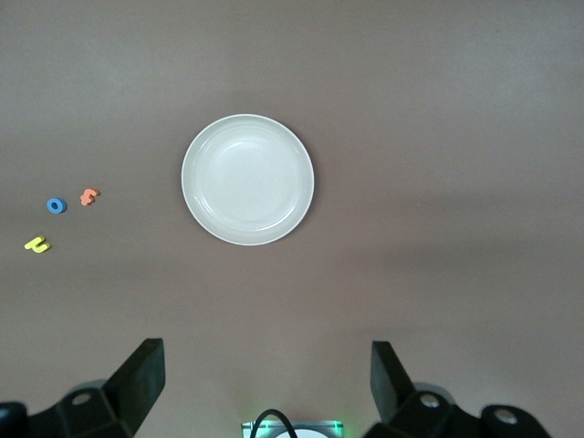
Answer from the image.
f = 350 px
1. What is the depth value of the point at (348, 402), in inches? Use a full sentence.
The point at (348, 402) has a depth from the camera of 26.1 in.
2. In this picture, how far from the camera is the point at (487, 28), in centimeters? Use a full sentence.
The point at (487, 28) appears at a camera distance of 48.9 cm.
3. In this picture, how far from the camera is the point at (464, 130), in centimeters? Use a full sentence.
The point at (464, 130) is at a depth of 52.6 cm.
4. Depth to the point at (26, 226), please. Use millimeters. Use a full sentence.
The distance between the lens and the point at (26, 226) is 579 mm.
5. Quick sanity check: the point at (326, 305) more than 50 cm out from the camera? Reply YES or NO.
YES
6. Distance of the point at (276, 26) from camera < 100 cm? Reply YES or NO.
YES
